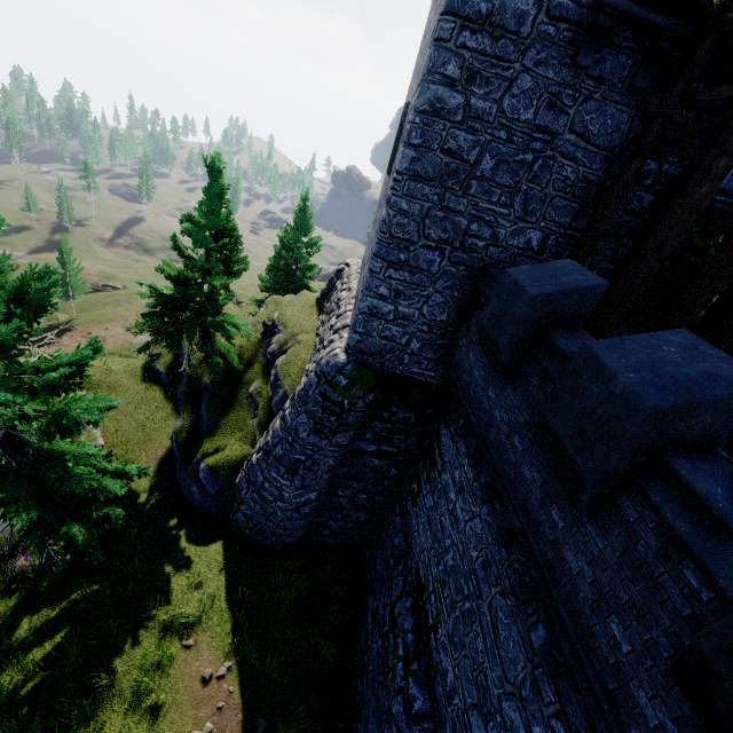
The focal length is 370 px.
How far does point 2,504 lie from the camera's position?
7.29 meters

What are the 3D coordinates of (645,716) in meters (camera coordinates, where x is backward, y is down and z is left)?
(-3.76, 3.59, -2.86)

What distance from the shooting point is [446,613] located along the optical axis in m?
8.88

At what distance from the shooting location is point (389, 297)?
10.3 metres

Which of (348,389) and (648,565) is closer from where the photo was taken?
(648,565)

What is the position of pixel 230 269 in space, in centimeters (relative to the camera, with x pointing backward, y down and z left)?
(-1484, -392, 550)

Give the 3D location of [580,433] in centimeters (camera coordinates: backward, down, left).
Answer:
(-466, 85, -271)

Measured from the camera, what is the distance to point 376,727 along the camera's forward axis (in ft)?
31.1

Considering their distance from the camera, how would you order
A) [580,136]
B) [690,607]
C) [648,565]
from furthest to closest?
[580,136] > [648,565] > [690,607]

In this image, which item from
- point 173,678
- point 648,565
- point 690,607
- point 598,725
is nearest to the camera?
point 690,607

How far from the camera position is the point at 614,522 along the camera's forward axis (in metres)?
4.52

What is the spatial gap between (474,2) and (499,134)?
231 centimetres

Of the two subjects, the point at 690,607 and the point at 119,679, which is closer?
the point at 690,607

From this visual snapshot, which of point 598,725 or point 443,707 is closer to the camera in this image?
point 598,725

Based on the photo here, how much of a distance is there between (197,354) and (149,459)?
17.1 feet

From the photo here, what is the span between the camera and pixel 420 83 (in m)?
8.00

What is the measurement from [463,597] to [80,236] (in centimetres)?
9815

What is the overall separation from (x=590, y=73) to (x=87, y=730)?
724 inches

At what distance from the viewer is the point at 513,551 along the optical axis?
22.9 feet

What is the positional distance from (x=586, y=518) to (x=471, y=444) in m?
4.42

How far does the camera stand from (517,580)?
6715 millimetres

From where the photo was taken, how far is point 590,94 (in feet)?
25.2

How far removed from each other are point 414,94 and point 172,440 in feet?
49.8
